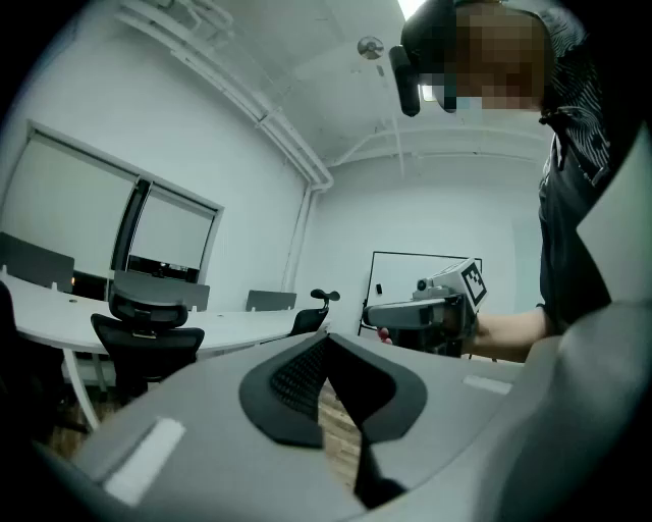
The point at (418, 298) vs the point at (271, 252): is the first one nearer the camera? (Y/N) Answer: Y
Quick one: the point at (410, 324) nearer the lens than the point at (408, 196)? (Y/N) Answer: Y
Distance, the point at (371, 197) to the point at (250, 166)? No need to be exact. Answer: Roughly 6 feet
